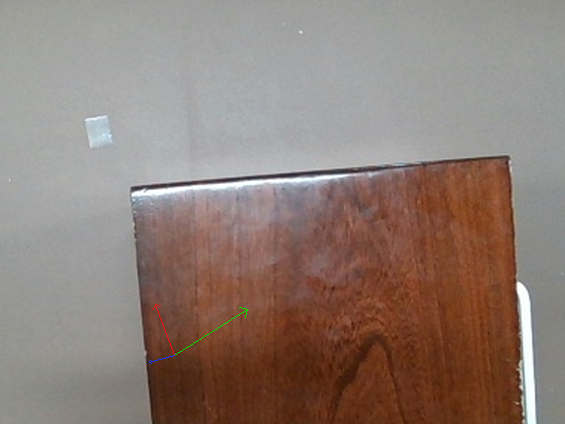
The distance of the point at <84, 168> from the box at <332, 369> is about 338 mm.
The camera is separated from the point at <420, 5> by 626 mm.
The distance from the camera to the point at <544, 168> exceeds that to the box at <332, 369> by 242 mm.
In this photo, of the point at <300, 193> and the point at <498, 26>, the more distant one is the point at <498, 26>.
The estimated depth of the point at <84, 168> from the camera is 580 mm.
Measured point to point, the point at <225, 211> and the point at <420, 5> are 364 mm apart.
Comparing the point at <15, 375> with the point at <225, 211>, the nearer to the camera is the point at <225, 211>.
